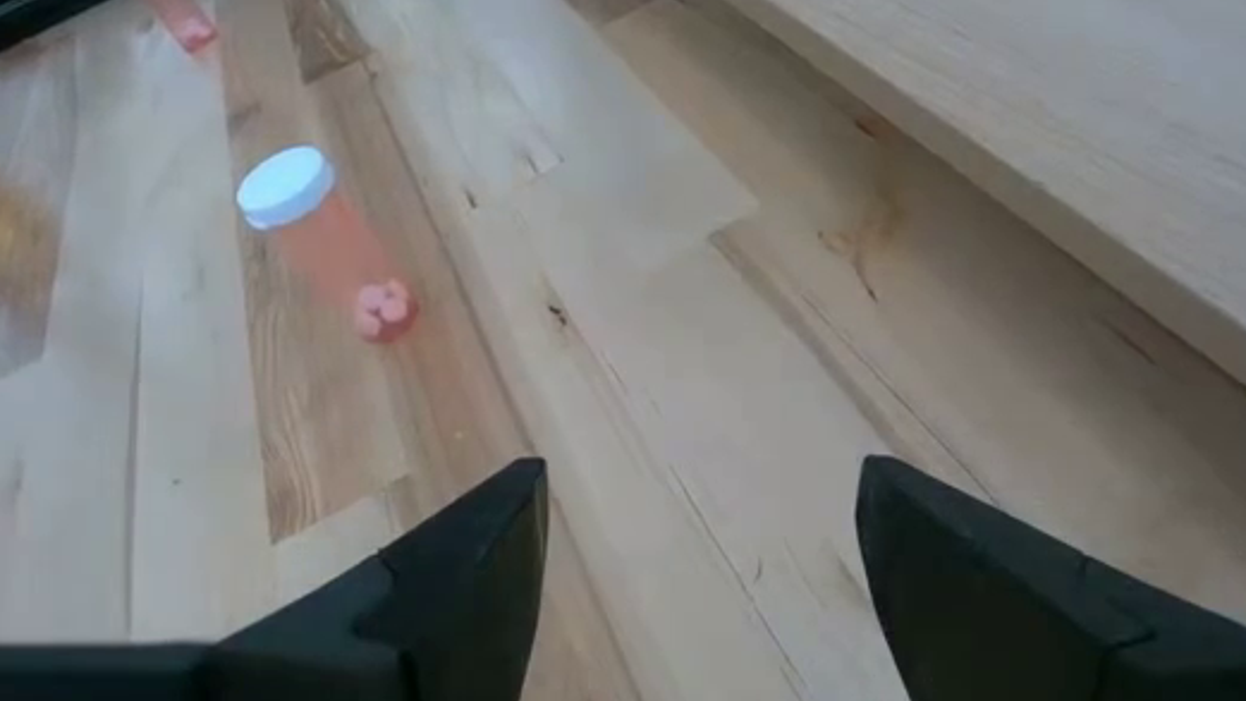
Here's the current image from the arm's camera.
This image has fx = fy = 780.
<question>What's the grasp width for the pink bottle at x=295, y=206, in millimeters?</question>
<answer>26 millimeters</answer>
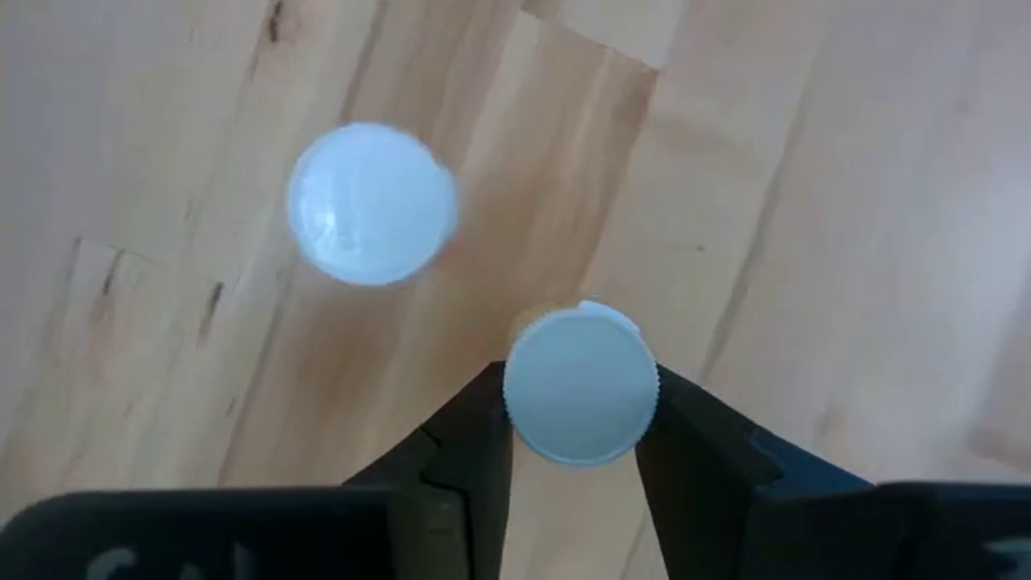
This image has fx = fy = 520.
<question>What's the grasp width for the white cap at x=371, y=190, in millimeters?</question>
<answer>26 millimeters</answer>
